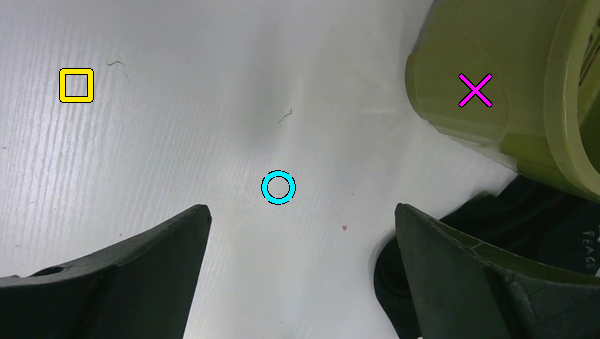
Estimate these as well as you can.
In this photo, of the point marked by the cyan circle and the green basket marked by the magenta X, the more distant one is the point marked by the cyan circle.
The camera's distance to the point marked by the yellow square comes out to 236 millimetres.
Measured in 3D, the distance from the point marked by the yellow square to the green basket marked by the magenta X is 283 millimetres.
